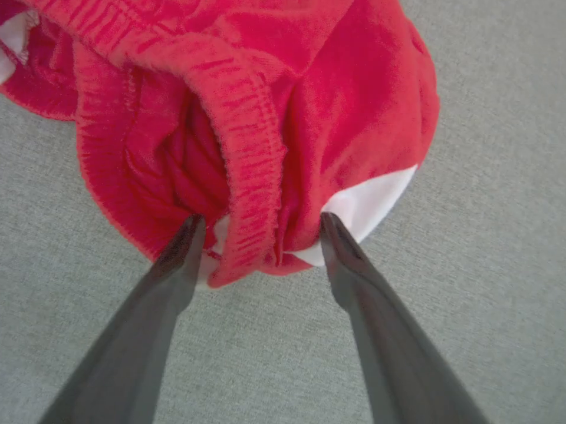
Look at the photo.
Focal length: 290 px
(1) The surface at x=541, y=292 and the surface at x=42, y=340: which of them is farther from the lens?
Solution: surface at x=541, y=292
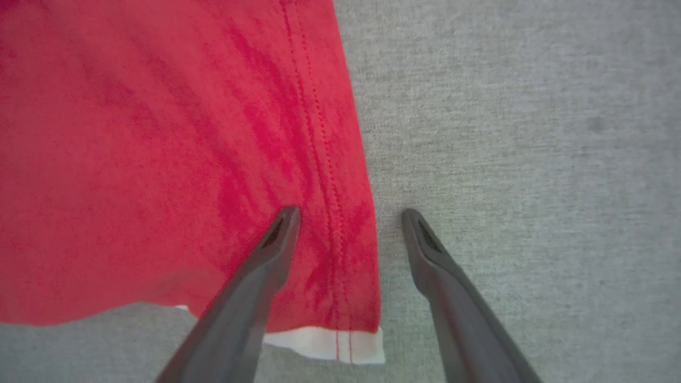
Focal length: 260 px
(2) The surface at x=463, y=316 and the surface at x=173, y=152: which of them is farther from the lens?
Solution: surface at x=173, y=152
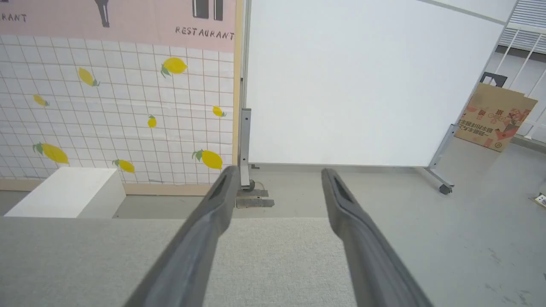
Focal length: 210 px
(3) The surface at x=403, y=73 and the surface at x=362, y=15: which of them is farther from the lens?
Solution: surface at x=403, y=73
